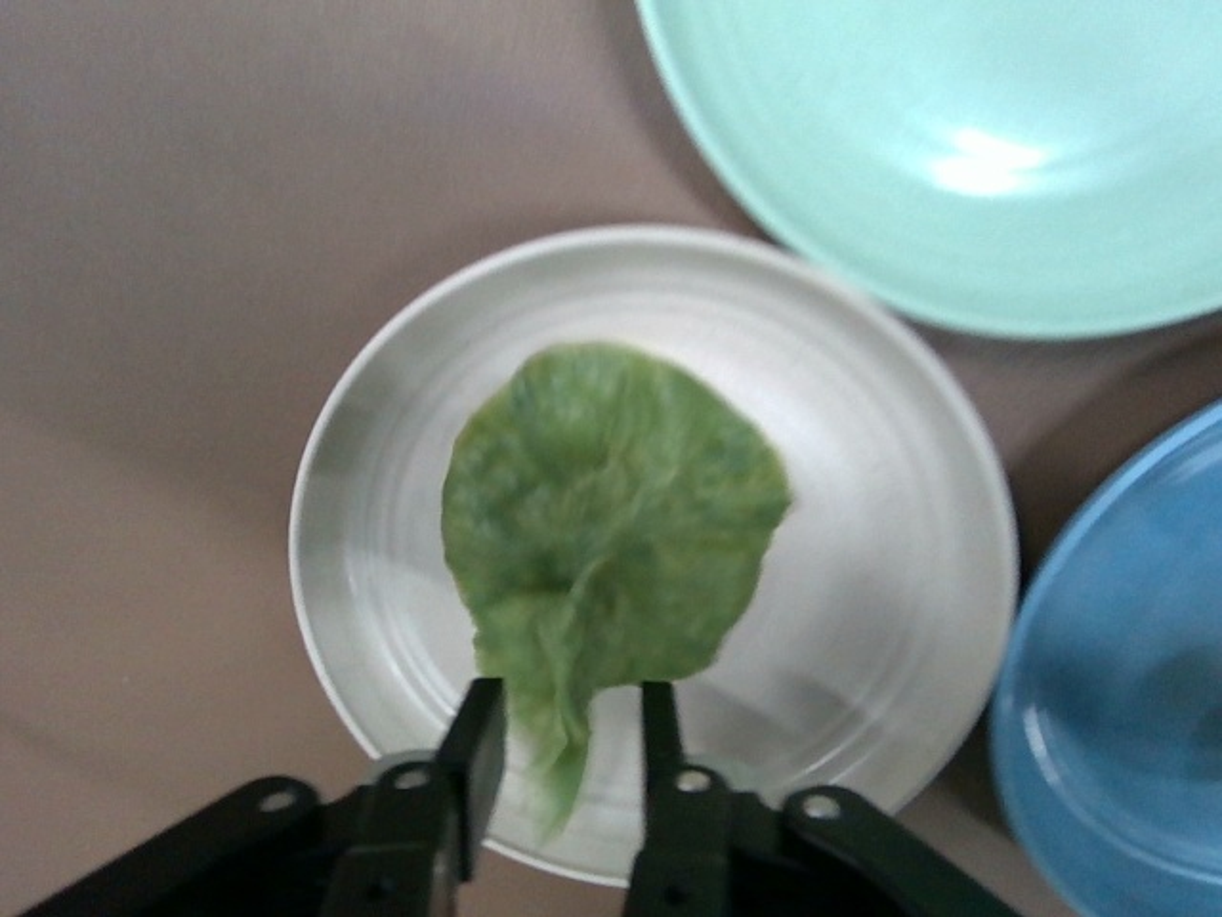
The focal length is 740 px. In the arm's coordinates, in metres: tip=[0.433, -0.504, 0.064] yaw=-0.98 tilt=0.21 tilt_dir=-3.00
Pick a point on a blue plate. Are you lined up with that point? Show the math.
Blue plate: pixel (1110, 688)
Going straight down, the gripper lands at: (586, 678)
Gap right in the picture ≈ 0.147 m
Gap up in the picture ≈ -0.016 m
Picture right, in the arm's axes = (cos(yaw), sin(yaw)) = (cos(-0.98), sin(-0.98)) = (0.557, -0.830)
Picture up, in the arm's axes = (-sin(yaw), cos(yaw)) = (0.830, 0.557)
Move = gap right * picture right + gap up * picture up = 0.147 * (0.557, -0.830) + (-0.016) * (0.830, 0.557) = (0.069, -0.131) m
Target = tip + move = (0.433, -0.504) + (0.069, -0.131) = (0.502, -0.635) m
Length of the move = sqrt(0.069^2 + (-0.131)^2) = 0.148 m
Lined up (within 0.02 m)? 0.148 >= 0.02, so no
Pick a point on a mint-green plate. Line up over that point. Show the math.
Mint-green plate: pixel (1003, 163)
Going straight down, the gripper lands at: (586, 678)
Gap right in the picture ≈ 0.099 m
Gap up in the picture ≈ 0.125 m
Picture right, in the arm's axes = (cos(yaw), sin(yaw)) = (cos(-0.98), sin(-0.98)) = (0.557, -0.830)
Picture up, in the arm's axes = (-sin(yaw), cos(yaw)) = (0.830, 0.557)
Move = gap right * picture right + gap up * picture up = 0.099 * (0.557, -0.830) + 0.125 * (0.830, 0.557) = (0.159, -0.013) m
Target = tip + move = (0.433, -0.504) + (0.159, -0.013) = (0.592, -0.517) m
Length of the move = sqrt(0.159^2 + (-0.013)^2) = 0.160 m
Lined up to begin with (within 0.02 m)? 0.160 >= 0.02, so no
